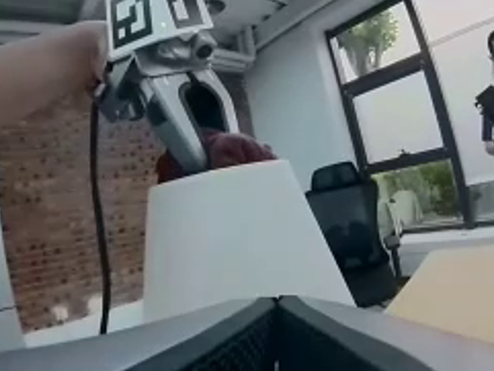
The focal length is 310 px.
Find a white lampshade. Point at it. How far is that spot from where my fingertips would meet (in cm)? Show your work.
Where the fingertips would meet: pixel (257, 289), depth ≈ 10.7 cm
White lampshade: pixel (234, 232), depth ≈ 23.3 cm
Forward = object depth - fingertip depth = 23.3 - 10.7 = 12.6 cm
Right of the fingertips ≈ -2.5 cm
Down from the fingertips ≈ 1.6 cm
Total distance = √(forward² + right² + down²) = √(12.6² + (-2.5)² + 1.6²) = 12.9 cm
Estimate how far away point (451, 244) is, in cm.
222.8
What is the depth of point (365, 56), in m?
3.006
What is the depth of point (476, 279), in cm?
66.1
